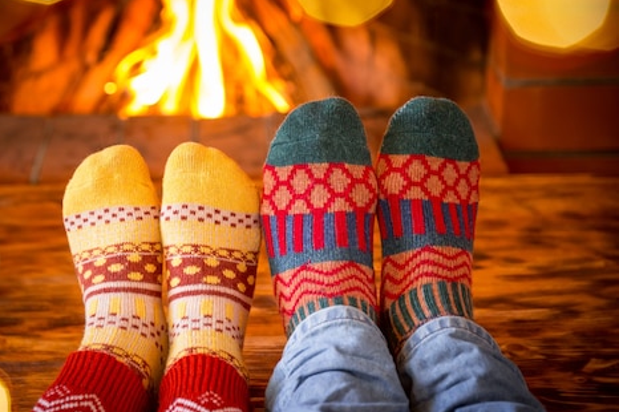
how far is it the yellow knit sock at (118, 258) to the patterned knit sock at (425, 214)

272 millimetres

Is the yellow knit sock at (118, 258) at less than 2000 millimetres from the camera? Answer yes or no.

yes

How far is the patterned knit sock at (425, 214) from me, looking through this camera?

1145 millimetres

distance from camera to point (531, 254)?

1267 millimetres

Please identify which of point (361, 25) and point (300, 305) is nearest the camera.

point (300, 305)

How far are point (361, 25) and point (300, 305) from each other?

631 millimetres

